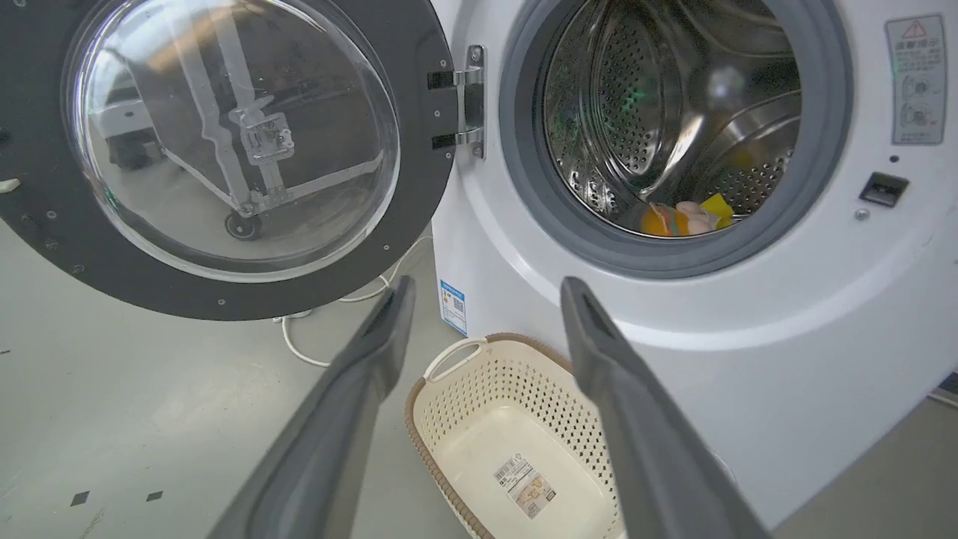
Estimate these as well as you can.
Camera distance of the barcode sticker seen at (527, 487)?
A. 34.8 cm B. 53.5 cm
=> B.
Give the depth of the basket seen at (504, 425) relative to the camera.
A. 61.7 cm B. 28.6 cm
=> A.
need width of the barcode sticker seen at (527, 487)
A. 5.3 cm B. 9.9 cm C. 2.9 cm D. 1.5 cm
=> A.
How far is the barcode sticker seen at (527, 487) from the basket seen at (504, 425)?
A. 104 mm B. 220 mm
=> A.
